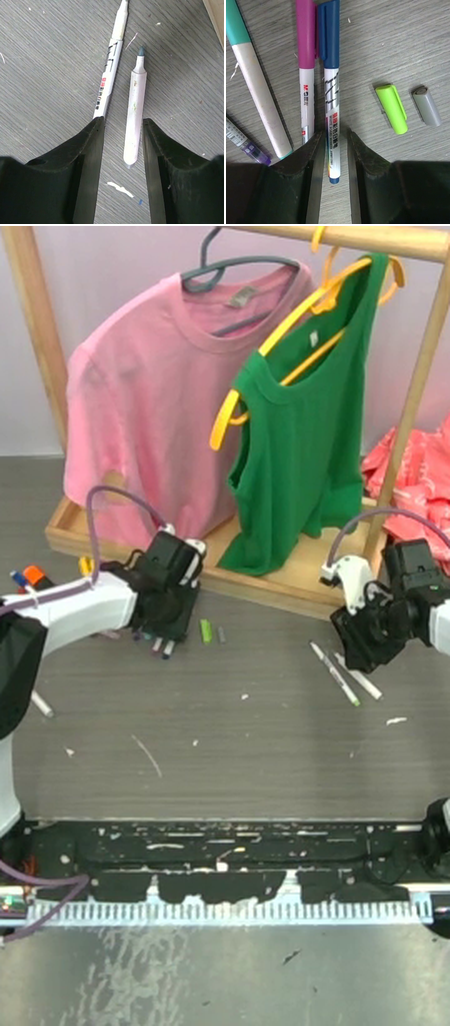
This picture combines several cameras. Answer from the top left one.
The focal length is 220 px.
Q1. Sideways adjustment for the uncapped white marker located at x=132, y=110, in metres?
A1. Right 0.008 m.

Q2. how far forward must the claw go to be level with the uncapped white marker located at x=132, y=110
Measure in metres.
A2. 0.028 m.

